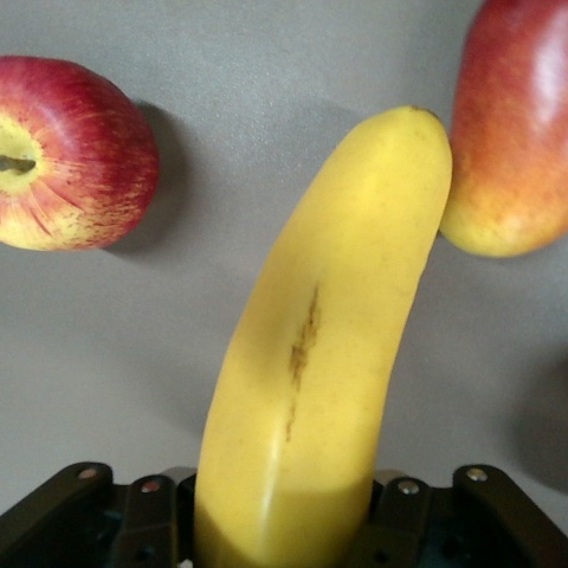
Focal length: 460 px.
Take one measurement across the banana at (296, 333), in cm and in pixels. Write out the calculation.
Physical span ≈ 4.4 cm
Endpoints: (239, 319), (394, 359)
Span in pixels = √((394 − 239)² + (359 − 319)²) = 160 px
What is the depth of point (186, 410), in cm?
24.0
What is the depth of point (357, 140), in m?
0.144
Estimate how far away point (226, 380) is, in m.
0.120
